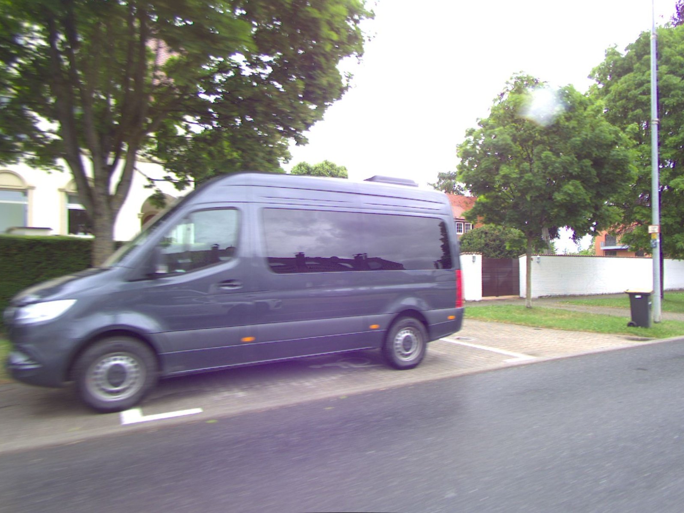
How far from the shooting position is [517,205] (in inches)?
513

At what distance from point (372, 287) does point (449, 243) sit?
64.8 inches

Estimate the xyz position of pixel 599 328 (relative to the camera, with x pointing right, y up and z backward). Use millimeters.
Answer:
(5917, -1580, -9523)

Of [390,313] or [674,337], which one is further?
[674,337]

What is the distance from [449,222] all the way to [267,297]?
10.1ft

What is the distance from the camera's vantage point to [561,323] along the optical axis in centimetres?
1027

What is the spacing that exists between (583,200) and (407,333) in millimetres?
8768

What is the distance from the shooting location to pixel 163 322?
4.51 m

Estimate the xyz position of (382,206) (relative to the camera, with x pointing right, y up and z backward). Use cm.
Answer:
(58, 69, -602)

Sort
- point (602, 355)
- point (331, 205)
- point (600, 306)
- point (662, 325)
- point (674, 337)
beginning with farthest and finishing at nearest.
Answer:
point (600, 306)
point (662, 325)
point (674, 337)
point (602, 355)
point (331, 205)

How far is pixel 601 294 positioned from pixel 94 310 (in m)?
21.3

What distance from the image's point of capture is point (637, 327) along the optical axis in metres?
9.58

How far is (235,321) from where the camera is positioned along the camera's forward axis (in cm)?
481

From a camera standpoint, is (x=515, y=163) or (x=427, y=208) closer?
(x=427, y=208)

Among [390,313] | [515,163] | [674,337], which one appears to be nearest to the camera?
[390,313]

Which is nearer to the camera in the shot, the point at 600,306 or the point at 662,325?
the point at 662,325

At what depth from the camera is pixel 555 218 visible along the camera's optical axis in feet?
40.2

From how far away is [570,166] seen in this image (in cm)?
1138

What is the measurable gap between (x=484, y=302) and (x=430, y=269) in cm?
1063

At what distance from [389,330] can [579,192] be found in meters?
8.77

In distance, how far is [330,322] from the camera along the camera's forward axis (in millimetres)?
5336

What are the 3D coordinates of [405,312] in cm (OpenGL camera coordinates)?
(91, -77, -607)

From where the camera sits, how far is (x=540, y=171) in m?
11.7
